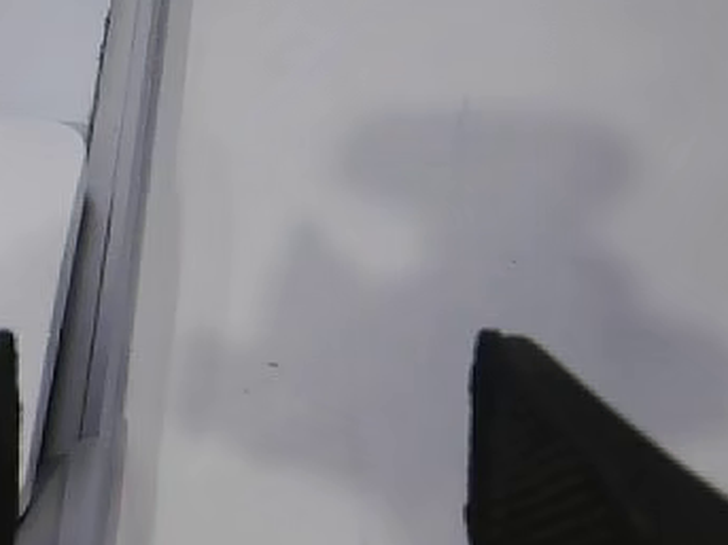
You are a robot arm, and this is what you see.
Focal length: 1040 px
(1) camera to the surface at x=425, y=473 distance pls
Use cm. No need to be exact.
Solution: 32 centimetres.
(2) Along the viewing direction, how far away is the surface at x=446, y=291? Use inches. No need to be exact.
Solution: 14 inches.
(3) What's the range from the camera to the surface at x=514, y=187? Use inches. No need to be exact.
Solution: 15 inches.
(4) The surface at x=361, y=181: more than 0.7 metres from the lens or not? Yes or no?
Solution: No.
